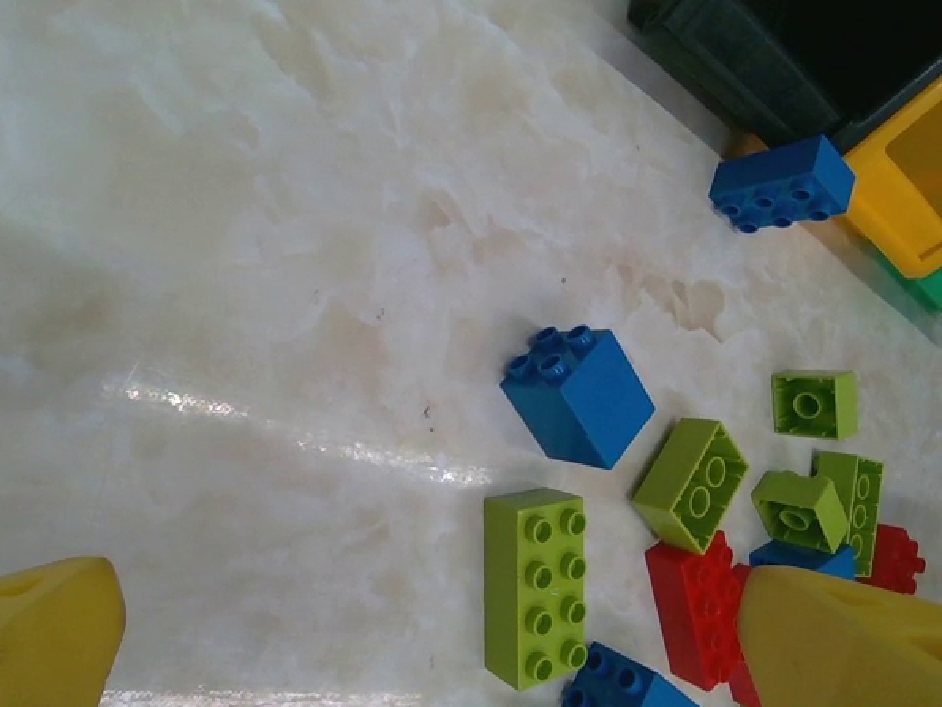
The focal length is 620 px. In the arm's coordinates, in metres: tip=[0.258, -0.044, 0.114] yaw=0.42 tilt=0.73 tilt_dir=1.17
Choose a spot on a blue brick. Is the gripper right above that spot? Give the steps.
Blue brick: at (579, 394)
Spot straight below the gripper: (235, 491)
Gap right in the image ~ 0.104 m
Gap up in the image ~ 0.028 m
Image right, in the arm's axes = (cos(yaw), sin(yaw)) = (cos(0.42), sin(0.42)) = (0.913, 0.408)
Image up, in the arm's axes = (-sin(yaw), cos(yaw)) = (-0.408, 0.913)
Move = gap right * image right + gap up * image up = 0.104 * (0.913, 0.408) + 0.028 * (-0.408, 0.913) = (0.084, 0.068) m
Goal = tip + move = (0.258, -0.044) + (0.084, 0.068) = (0.342, 0.024) m
Distance to move = sqrt(0.084**2 + 0.068**2) = 0.108 m
Lined up (within 0.02 m)? 0.108 >= 0.02, so no
